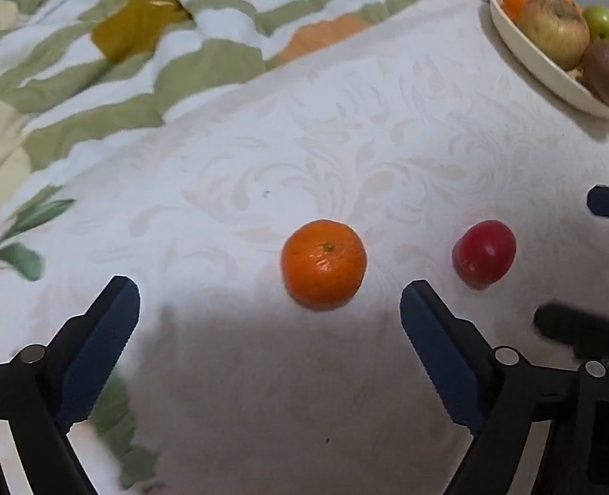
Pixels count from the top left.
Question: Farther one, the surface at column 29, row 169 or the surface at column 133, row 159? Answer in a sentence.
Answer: That's the surface at column 29, row 169.

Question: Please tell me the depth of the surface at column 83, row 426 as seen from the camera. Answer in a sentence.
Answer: The depth is 0.125 m.

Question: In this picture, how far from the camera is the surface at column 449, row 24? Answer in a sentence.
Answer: It's roughly 0.255 m from the lens.

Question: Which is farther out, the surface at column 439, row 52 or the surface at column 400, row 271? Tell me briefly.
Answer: The surface at column 439, row 52, by depth.

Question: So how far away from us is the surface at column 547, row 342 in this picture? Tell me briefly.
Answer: Looks like 0.162 m.

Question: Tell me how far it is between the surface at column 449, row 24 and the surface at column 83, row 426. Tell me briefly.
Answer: Roughly 0.388 m.

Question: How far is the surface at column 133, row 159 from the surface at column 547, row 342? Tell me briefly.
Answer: About 0.258 m.

